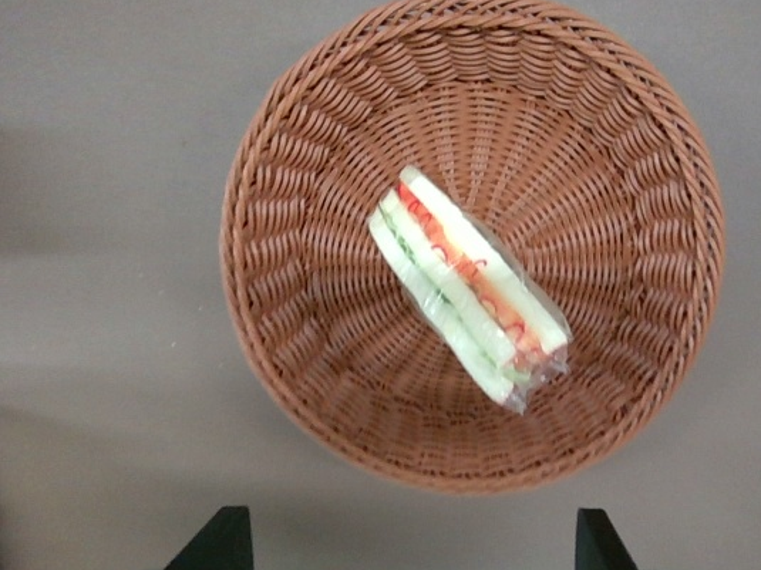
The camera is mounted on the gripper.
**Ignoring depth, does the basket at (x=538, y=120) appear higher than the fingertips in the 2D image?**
Yes.

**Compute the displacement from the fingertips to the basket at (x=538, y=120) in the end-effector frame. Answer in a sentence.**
The move is 62 mm to the right, 156 mm up and 201 mm forward.

